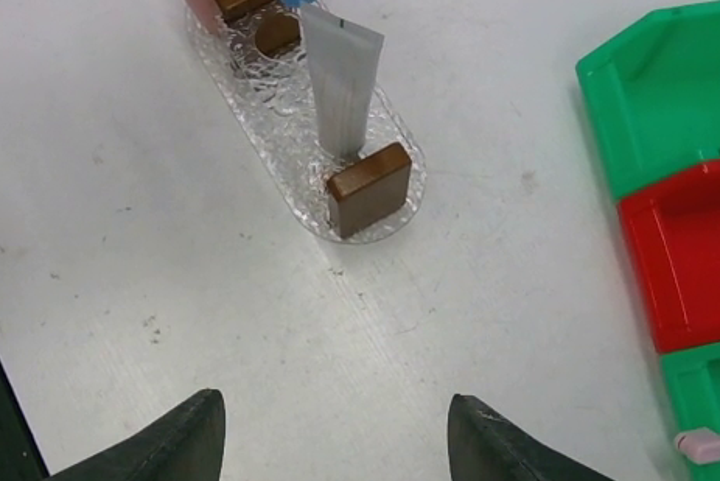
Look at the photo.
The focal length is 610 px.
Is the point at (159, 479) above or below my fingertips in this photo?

Below.

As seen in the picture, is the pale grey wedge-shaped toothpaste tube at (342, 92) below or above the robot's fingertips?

Above.

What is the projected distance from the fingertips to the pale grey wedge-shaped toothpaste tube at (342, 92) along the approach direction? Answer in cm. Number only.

26.4

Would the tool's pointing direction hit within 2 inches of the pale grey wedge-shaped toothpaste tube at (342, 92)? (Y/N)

N.

